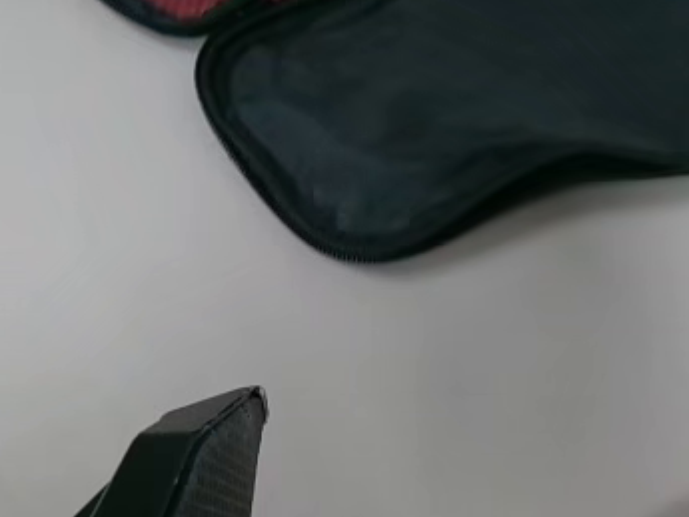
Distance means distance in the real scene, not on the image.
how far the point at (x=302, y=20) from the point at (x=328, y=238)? Approx. 9.0 cm
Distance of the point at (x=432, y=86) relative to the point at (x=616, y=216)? Approx. 8.0 cm
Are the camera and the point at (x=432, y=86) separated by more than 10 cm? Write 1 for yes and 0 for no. 1
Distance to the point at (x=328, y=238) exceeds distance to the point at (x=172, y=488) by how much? Approx. 18.4 cm
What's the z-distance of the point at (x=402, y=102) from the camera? Approx. 28.2 cm
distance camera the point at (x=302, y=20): Approx. 29.6 cm
